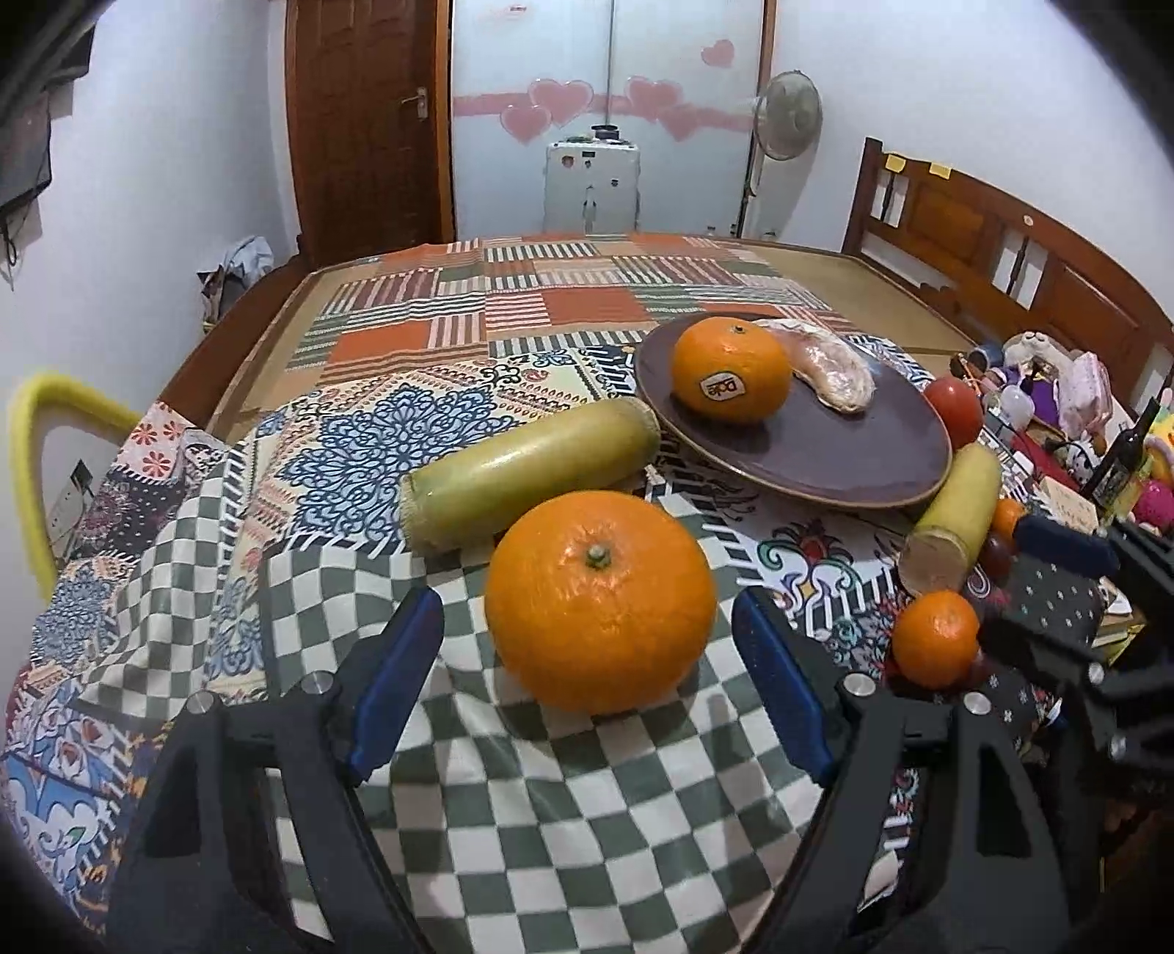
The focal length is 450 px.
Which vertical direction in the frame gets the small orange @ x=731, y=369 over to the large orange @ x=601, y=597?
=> down
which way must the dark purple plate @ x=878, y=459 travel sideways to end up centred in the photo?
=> left
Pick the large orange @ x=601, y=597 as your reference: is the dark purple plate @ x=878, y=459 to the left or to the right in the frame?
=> right
